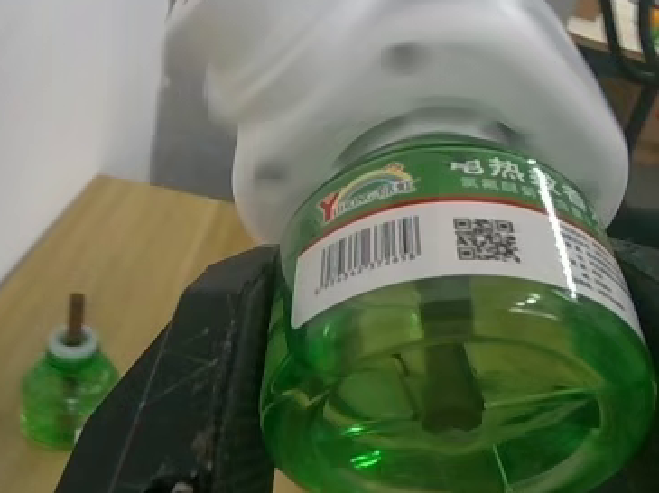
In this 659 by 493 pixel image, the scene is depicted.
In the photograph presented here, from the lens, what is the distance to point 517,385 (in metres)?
0.07

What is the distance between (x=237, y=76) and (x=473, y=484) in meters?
0.06

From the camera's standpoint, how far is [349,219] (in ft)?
0.24

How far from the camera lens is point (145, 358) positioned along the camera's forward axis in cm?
7.0

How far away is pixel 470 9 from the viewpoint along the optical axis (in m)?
0.09

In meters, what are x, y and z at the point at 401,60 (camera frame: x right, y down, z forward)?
(0.010, -0.024, 0.092)

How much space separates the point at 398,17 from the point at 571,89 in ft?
0.09

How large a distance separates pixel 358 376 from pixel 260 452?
0.01 m

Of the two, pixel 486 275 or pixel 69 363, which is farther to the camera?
pixel 69 363

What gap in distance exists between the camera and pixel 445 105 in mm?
94

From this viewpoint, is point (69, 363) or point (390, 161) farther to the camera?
point (69, 363)

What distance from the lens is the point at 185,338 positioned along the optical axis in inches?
2.82

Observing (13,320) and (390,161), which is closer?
(390,161)

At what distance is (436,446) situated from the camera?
2.97 inches

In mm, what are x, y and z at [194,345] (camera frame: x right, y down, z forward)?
(-13, 9, 70)

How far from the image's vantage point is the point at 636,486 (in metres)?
0.08

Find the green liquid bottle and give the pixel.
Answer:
[457,362]

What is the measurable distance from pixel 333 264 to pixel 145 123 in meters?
0.64
